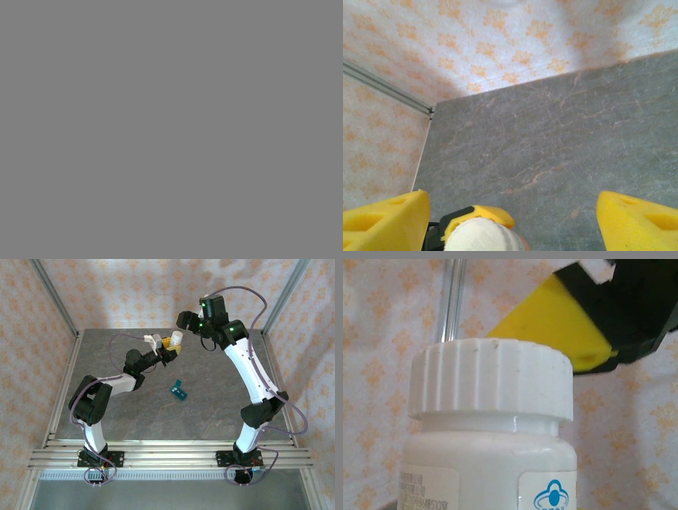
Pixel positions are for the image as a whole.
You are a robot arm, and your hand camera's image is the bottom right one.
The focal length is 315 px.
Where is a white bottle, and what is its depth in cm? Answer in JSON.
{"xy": [489, 492], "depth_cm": 5.8}
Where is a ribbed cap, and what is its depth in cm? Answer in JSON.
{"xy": [491, 381], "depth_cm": 6.2}
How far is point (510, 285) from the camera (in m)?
0.68
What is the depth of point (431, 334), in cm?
71.0
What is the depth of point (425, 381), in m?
0.07
